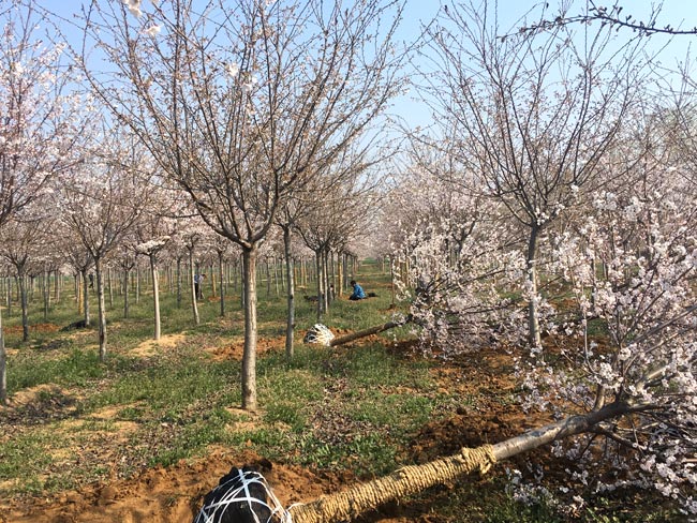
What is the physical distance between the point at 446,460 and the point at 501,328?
4669 millimetres

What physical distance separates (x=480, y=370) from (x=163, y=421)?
224 inches

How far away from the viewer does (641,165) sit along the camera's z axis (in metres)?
8.80

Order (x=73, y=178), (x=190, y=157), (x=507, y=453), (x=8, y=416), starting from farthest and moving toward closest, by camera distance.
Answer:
(x=73, y=178), (x=8, y=416), (x=190, y=157), (x=507, y=453)

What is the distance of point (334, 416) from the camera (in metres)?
6.55

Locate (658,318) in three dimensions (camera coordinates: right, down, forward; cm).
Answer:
(289, 53, 405)

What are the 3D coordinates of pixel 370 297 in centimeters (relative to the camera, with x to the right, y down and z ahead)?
(116, 190, 2302)

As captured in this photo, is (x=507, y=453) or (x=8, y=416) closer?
(x=507, y=453)

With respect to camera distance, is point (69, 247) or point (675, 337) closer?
point (675, 337)

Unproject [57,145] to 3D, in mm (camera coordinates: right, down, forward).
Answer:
(-5620, -2246, 8414)

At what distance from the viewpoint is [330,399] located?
24.1 feet

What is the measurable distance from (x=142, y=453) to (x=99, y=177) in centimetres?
817

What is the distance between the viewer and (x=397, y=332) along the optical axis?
1166cm

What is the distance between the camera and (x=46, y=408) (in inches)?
305

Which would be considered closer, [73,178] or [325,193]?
[325,193]

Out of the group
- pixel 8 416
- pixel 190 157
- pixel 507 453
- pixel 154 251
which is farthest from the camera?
pixel 154 251

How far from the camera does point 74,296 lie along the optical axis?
34.5 m

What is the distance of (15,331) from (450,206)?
17247mm

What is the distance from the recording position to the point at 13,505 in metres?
4.52

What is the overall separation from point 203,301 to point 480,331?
20051 mm

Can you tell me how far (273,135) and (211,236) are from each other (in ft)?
39.5

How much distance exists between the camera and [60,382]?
9.18 metres

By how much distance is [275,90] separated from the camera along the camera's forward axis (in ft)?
19.5
